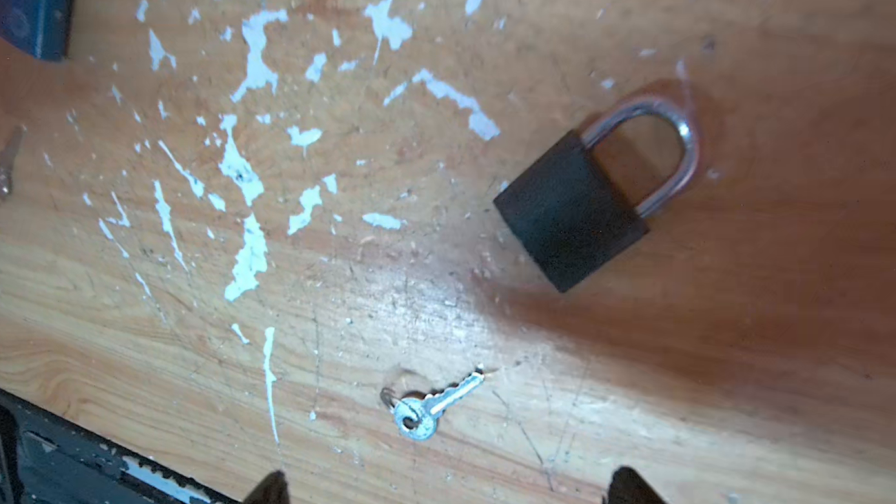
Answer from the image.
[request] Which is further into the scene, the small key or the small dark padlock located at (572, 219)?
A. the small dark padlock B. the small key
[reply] B.
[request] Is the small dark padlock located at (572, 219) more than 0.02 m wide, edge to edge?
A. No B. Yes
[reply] B.
